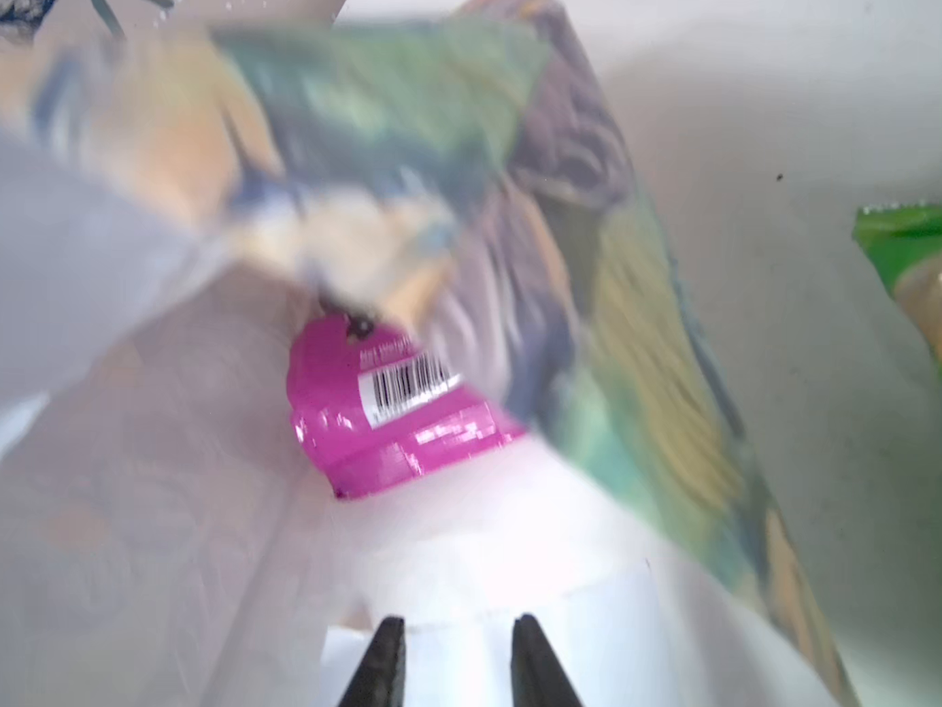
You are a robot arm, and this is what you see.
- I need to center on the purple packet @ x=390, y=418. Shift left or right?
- Aligning the TCP with the purple packet @ x=390, y=418 requires a shift to the left.
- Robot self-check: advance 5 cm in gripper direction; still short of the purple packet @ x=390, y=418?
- yes
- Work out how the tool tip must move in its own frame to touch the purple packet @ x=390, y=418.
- In the end effector's own frame, reaching the purple packet @ x=390, y=418 takes a move of 3.4 cm to the left, 2.8 cm down and 12.8 cm forward.
